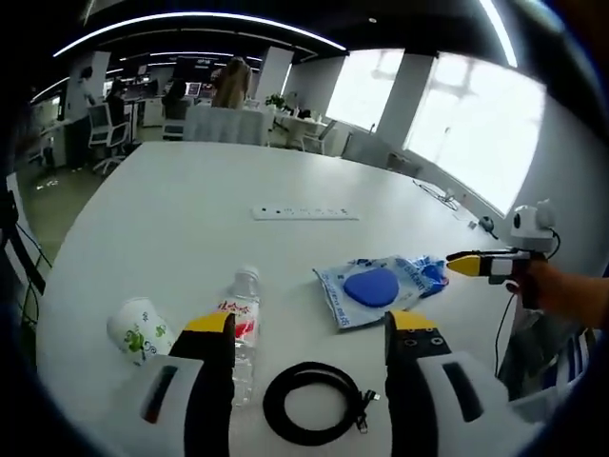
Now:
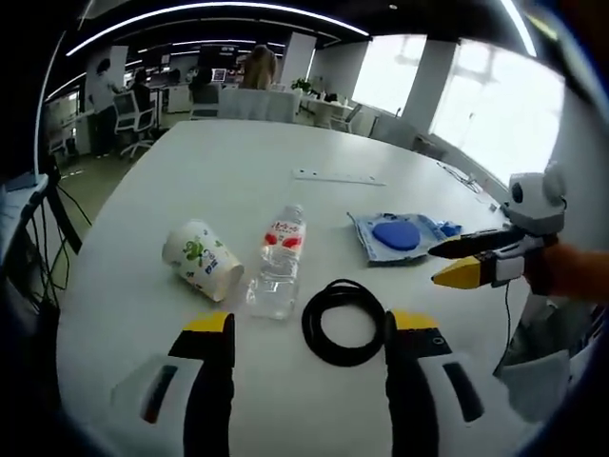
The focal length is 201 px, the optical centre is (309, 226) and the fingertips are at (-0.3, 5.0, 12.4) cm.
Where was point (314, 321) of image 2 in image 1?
[276, 408]
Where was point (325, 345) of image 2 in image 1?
[292, 429]
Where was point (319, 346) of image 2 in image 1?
[284, 431]
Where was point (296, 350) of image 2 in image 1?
[260, 437]
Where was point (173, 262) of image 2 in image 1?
[119, 347]
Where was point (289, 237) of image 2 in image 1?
[239, 323]
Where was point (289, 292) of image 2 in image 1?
[247, 375]
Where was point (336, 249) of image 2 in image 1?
[300, 314]
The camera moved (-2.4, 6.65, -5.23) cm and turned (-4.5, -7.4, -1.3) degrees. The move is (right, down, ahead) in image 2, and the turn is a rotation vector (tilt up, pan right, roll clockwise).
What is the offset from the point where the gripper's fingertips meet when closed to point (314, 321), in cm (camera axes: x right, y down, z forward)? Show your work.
Same point in image 1: (276, 408)
Lens distortion: too large to triangulate
Estimated depth ≈ 21.0 cm
Right of the camera ≈ 0.5 cm
Down from the camera ≈ 10.8 cm
Offset = (right, down, depth) − fingertips = (0.5, 10.8, 21.0) − (-0.3, 5.0, 12.4) = (0.8, 5.8, 8.6) cm
Between the fingers? no
